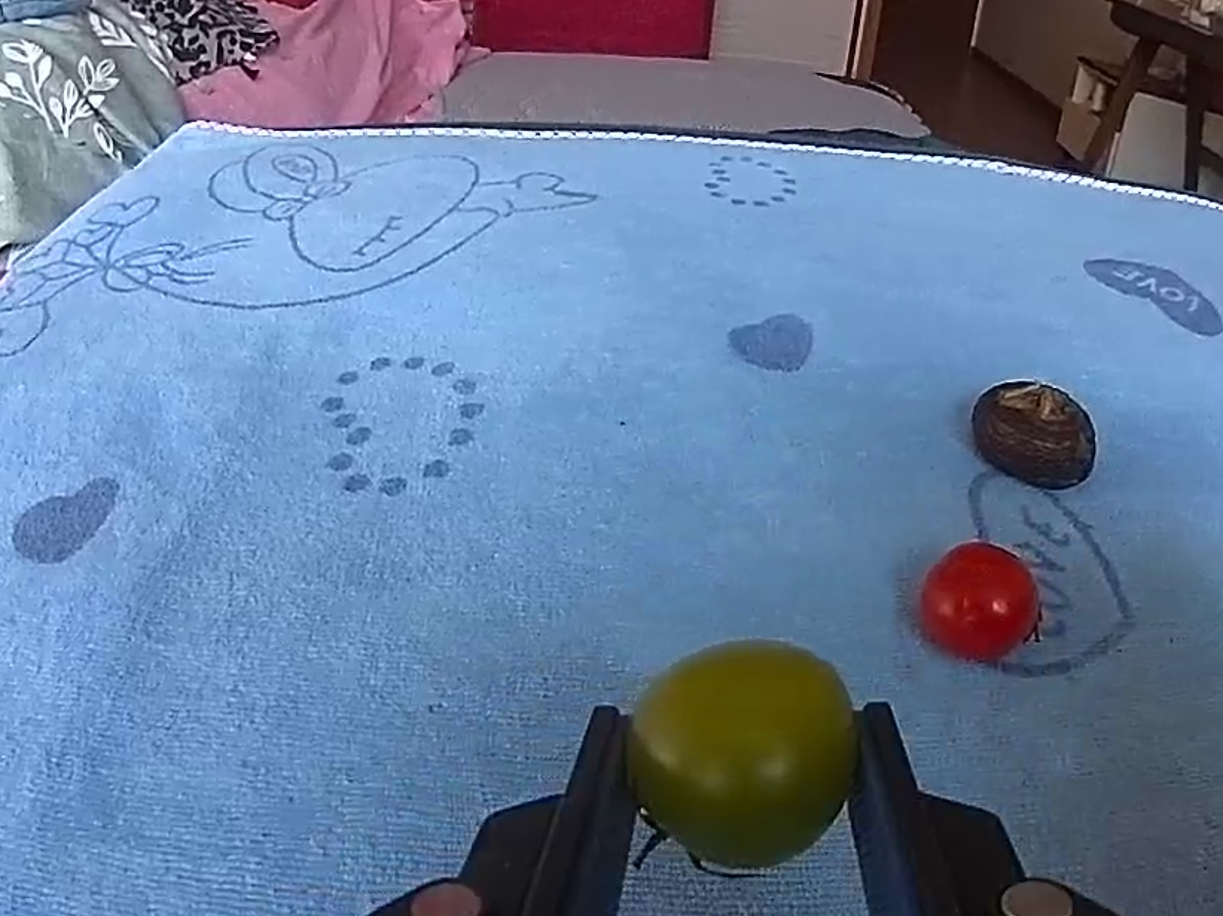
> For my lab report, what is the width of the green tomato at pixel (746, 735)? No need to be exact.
Roughly 0.03 meters.
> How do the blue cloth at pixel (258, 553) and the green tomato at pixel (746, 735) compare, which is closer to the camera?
Should be the green tomato.
